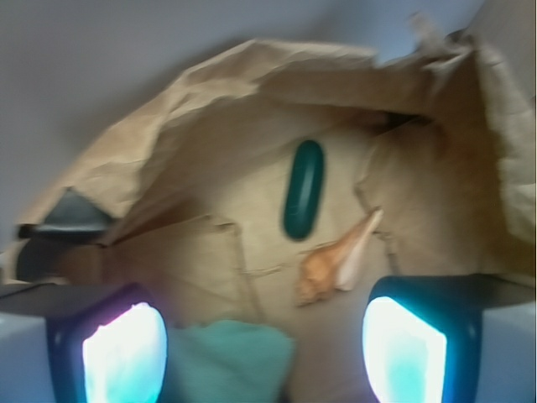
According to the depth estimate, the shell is 182 millimetres from the camera.
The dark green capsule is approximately 24 millimetres in width.
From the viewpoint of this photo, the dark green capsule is 193 millimetres away.
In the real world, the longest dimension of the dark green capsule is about 74 millimetres.
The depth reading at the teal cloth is 164 millimetres.
